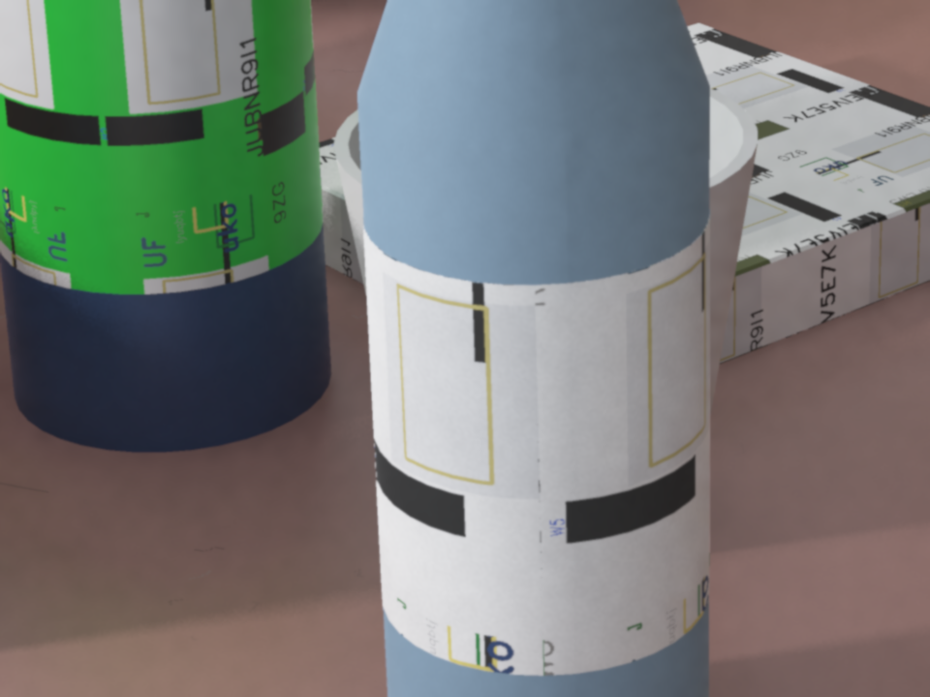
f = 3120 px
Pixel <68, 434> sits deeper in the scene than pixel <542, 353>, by 20.2 cm.
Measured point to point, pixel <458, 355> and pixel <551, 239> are 2.7 cm apart.
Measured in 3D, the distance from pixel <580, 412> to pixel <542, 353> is 1.3 cm.
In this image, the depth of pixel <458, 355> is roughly 52.3 cm.
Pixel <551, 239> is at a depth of 51.1 cm.
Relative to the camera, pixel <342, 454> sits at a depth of 71.2 cm.
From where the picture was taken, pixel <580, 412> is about 52.5 cm away.
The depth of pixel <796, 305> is 75.7 cm.
